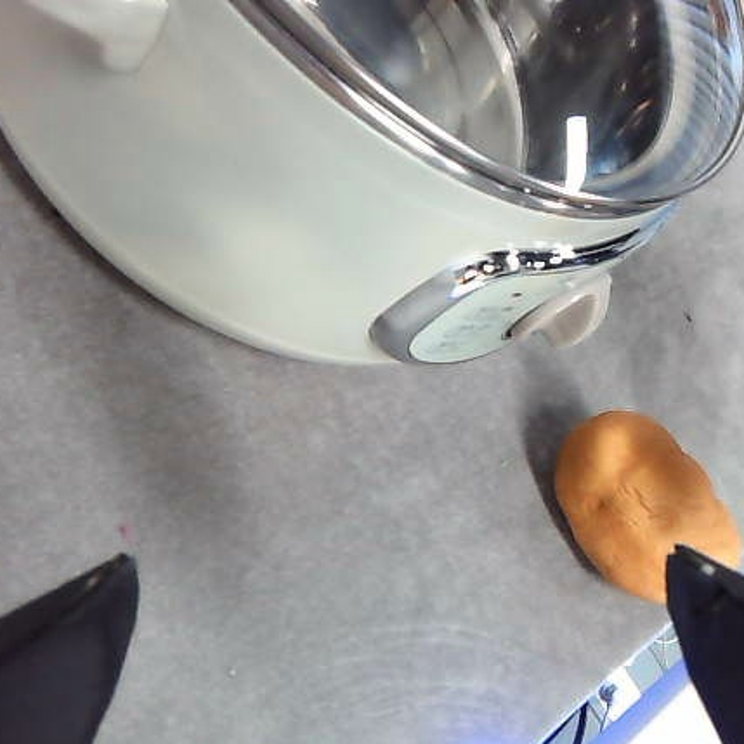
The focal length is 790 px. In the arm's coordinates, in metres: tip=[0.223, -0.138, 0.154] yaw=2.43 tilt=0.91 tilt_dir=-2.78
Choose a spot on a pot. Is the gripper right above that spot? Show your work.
Pot: pixel (271, 208)
Spot straight below the gripper: (160, 662)
Offset right in the image ≈ -0.011 m (as if seen from straight overhead; perspective puts the point's pixel right of the landing spot)
Offset up in the image ≈ 0.103 m
Image right, in the arm's axes = (cos(yaw), sin(yaw)) = (cos(2.43), sin(2.43)) = (-0.757, 0.653)
Image up, in the arm's axes = (-sin(yaw), cos(yaw)) = (-0.653, -0.757)
Move = offset right * image right + offset up * image up = -0.011 * (-0.757, 0.653) + 0.103 * (-0.653, -0.757) = (-0.059, -0.085) m
Target = tip + move = (0.223, -0.138) + (-0.059, -0.085) = (0.164, -0.223) m
Distance to move = sqrt((-0.059)^2 + (-0.085)^2) = 0.103 m
Lined up (within 0.02 m)? 0.103 >= 0.02, so no
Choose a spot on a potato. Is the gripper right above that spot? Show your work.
Potato: pixel (646, 503)
Spot straight below the gripper: (160, 662)
Offset right in the image ≈ 0.187 m
Offset up in the image ≈ 0.071 m
Image right, in the arm's axes = (cos(yaw), sin(yaw)) = (cos(2.43), sin(2.43)) = (-0.757, 0.653)
Image up, in the arm's axes = (-sin(yaw), cos(yaw)) = (-0.653, -0.757)
Move = offset right * image right + offset up * image up = 0.187 * (-0.757, 0.653) + 0.071 * (-0.653, -0.757) = (-0.188, 0.068) m
Target = tip + move = (0.223, -0.138) + (-0.188, 0.068) = (0.035, -0.070) m
Distance to move = sqrt((-0.188)^2 + 0.068^2) = 0.200 m
Lined up (within 0.02 m)? 0.200 >= 0.02, so no
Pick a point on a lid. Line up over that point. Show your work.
Lid: pixel (564, 89)
Spot straight below the gripper: (160, 662)
Offset right in the image ≈ 0.122 m
Offset up in the image ≈ 0.232 m
Image right, in the arm's axes = (cos(yaw), sin(yaw)) = (cos(2.43), sin(2.43)) = (-0.757, 0.653)
Image up, in the arm's axes = (-sin(yaw), cos(yaw)) = (-0.653, -0.757)
Move = offset right * image right + offset up * image up = 0.122 * (-0.757, 0.653) + 0.232 * (-0.653, -0.757) = (-0.244, -0.096) m
Target = tip + move = (0.223, -0.138) + (-0.244, -0.096) = (-0.021, -0.234) m
Distance to move = sqrt((-0.244)^2 + (-0.096)^2) = 0.262 m
Lined up already (within 0.02 m)? 0.262 >= 0.02, so no
